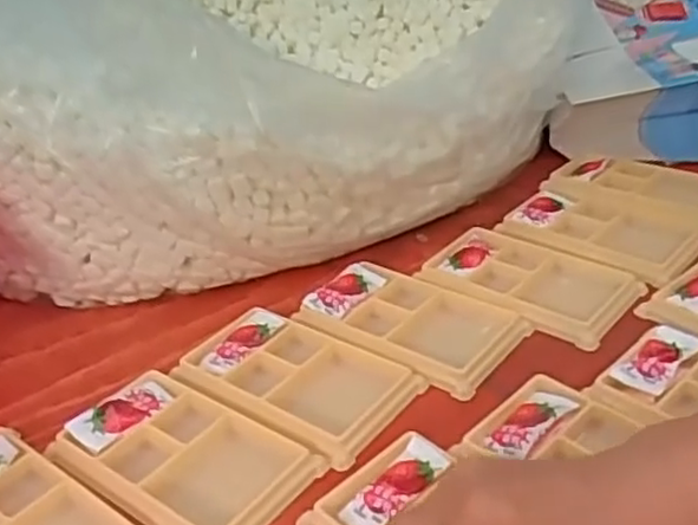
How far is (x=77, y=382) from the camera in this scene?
1.595 ft

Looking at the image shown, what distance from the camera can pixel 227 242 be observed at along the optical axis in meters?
0.527

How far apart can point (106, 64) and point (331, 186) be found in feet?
0.542

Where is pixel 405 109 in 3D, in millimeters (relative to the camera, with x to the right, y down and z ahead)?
(38, -101, 519)

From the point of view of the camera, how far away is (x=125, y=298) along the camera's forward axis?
0.550m

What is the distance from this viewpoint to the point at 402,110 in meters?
0.520

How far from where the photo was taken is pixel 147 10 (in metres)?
0.516

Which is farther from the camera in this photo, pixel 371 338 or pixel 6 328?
pixel 6 328

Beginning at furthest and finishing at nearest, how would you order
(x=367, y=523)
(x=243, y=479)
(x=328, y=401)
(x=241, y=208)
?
(x=241, y=208) → (x=328, y=401) → (x=243, y=479) → (x=367, y=523)

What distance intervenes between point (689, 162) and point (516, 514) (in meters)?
0.482

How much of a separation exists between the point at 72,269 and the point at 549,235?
0.333 m

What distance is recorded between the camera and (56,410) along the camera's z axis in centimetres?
46.4

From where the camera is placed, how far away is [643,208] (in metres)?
0.583

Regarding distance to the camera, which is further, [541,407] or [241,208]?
[241,208]

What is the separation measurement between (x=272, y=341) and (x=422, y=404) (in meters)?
0.103

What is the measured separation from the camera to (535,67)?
0.575 m

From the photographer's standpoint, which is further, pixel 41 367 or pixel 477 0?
pixel 477 0

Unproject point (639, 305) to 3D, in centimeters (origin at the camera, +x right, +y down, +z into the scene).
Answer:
(18.3, 2.7, 49.0)

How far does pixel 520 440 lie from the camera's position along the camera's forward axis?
39.6 centimetres

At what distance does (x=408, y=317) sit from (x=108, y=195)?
207 millimetres

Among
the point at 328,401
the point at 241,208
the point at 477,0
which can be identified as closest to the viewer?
the point at 328,401

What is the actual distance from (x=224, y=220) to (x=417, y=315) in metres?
0.140

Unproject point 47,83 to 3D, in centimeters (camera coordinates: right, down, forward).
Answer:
(-19.2, -11.4, 50.4)
